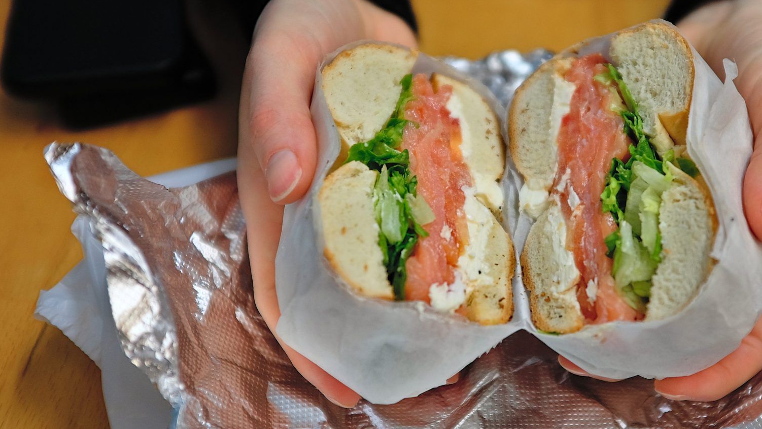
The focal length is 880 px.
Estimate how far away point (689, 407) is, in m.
0.326
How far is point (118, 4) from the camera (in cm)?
43.0
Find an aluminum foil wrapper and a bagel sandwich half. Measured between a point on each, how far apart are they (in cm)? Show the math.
Aluminum foil wrapper: at (493, 401), depth: about 33.2 cm
Bagel sandwich half: at (612, 183), depth: about 32.1 cm
Difference across the image: about 9.3 cm
Depth difference = 33.2 - 32.1 = 1.1 cm
Straight-line distance = sqrt(difference across the image^2 + depth difference^2) = sqrt(9.3^2 + 1.1^2) = 9.4 cm
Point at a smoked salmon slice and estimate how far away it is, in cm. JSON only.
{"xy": [587, 184], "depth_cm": 33.1}
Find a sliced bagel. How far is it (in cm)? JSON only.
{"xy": [679, 205], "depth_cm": 30.0}
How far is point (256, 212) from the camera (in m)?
0.337
